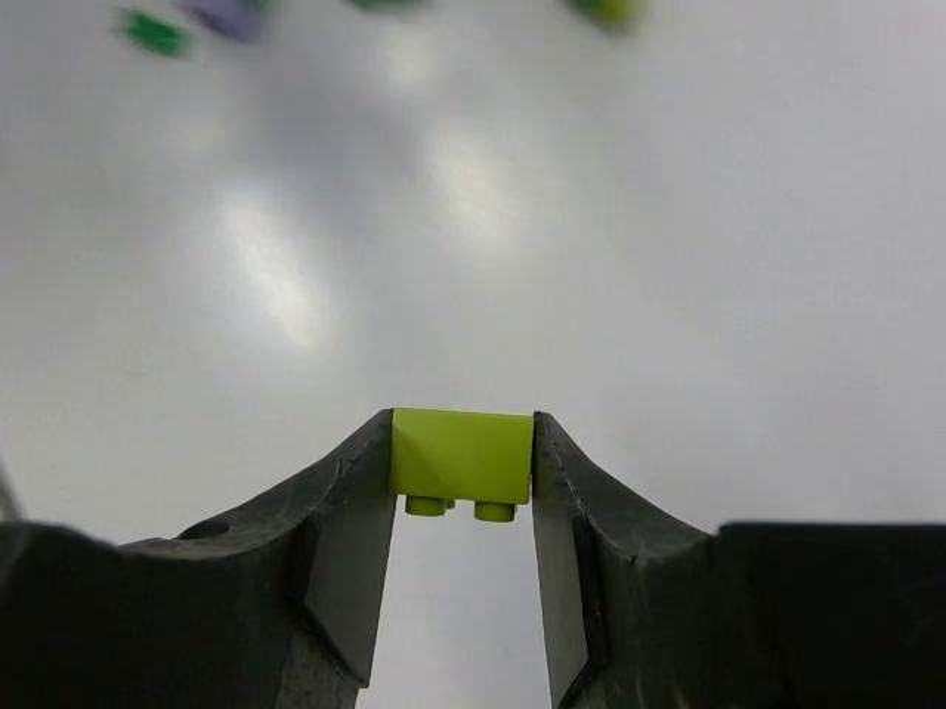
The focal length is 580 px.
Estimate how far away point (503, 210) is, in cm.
36.5
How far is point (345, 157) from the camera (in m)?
0.367
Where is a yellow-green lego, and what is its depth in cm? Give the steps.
Pixel: (451, 457)
Endpoints: (458, 498), (464, 412)
Size in pixels = sqrt((464 - 458)**2 + (498 - 412)**2) = 86 px
Physical size ~ 1.9 cm
Distance from the camera = focal length * physical size / size in pixels = 580 * 1.9 / 86 = 12.8 cm
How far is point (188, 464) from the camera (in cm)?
37.2
